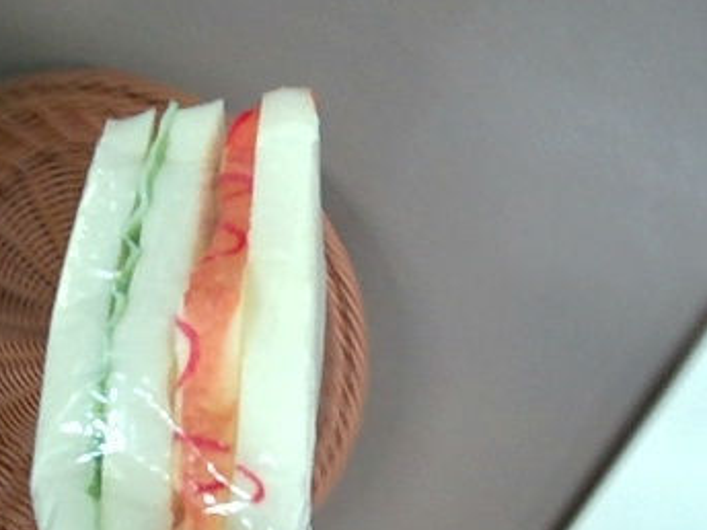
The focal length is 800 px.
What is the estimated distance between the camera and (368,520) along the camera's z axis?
19.52 inches

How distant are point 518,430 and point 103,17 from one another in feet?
1.090

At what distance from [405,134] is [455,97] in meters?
0.031

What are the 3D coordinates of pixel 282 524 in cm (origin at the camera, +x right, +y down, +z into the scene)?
(-1.2, 4.2, 12.6)

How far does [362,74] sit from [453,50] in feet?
0.157

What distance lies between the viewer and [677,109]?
44.0cm

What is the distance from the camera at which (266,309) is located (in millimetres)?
144

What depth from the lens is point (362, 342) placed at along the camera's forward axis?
16.21 inches

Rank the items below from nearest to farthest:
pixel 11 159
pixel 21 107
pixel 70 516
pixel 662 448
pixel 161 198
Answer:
1. pixel 70 516
2. pixel 161 198
3. pixel 21 107
4. pixel 11 159
5. pixel 662 448

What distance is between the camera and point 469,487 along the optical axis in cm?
48.9

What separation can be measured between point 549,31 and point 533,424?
0.710 ft

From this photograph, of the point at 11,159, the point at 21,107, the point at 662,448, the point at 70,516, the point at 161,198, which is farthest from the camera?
the point at 662,448

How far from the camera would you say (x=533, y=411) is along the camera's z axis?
477mm

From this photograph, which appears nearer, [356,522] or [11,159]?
[11,159]

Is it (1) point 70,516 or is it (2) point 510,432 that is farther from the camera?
(2) point 510,432

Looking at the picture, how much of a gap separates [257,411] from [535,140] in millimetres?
342

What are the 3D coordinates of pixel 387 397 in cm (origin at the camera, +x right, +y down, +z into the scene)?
(2.0, 8.0, 47.8)

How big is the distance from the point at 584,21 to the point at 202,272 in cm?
34.1

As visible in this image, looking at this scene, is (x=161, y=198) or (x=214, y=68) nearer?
(x=161, y=198)

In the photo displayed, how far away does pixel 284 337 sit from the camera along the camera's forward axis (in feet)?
0.464

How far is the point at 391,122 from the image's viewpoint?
0.445m

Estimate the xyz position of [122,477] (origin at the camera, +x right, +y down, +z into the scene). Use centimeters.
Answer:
(-3.8, 3.5, 12.6)

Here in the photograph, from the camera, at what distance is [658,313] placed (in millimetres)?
462
